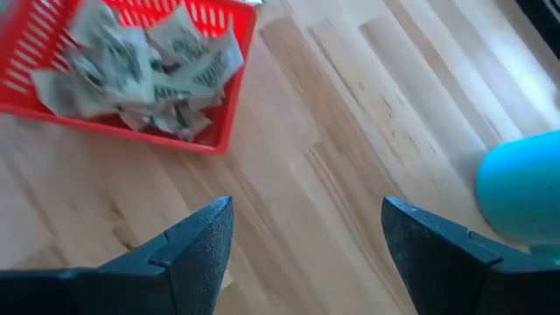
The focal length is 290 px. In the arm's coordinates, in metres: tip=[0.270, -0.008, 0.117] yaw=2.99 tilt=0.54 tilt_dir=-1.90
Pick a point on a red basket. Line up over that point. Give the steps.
Red basket: at (33, 36)
Where the gripper would land: (280, 207)
Gap right in the image ≈ -0.178 m
Gap up in the image ≈ 0.117 m
Image right, in the arm's axes = (cos(yaw), sin(yaw)) = (cos(2.99), sin(2.99)) = (-0.989, 0.151)
Image up, in the arm's axes = (-sin(yaw), cos(yaw)) = (-0.151, -0.989)
Move = gap right * image right + gap up * image up = -0.178 * (-0.989, 0.151) + 0.117 * (-0.151, -0.989) = (0.158, -0.143) m
New position = tip + move = (0.270, -0.008) + (0.158, -0.143) = (0.428, -0.151) m
Distance to move = sqrt(0.158^2 + (-0.143)^2) = 0.213 m
Lined up before the move (within 0.02 m)? 0.213 >= 0.02, so no
